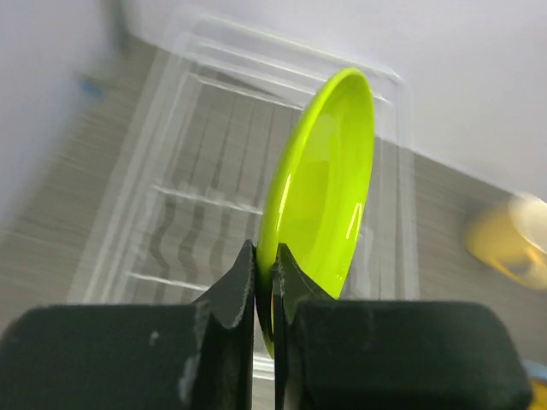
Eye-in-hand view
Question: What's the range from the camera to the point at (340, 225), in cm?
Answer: Roughly 23.1 cm

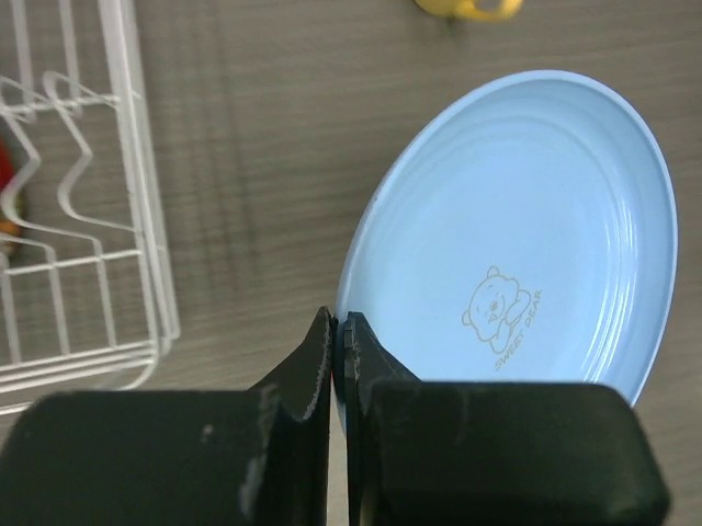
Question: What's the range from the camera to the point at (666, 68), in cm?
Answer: Roughly 37.2 cm

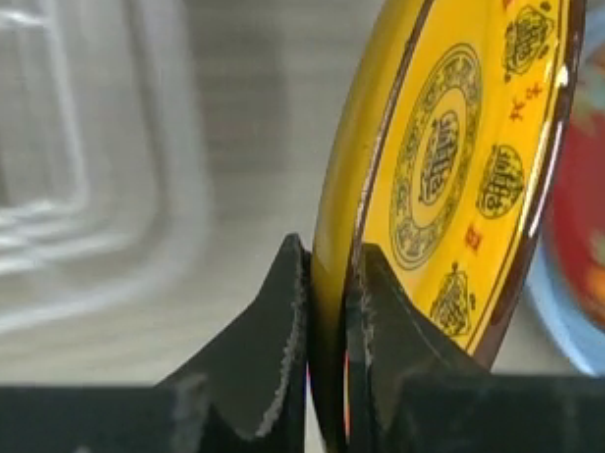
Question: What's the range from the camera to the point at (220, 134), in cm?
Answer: Roughly 30.1 cm

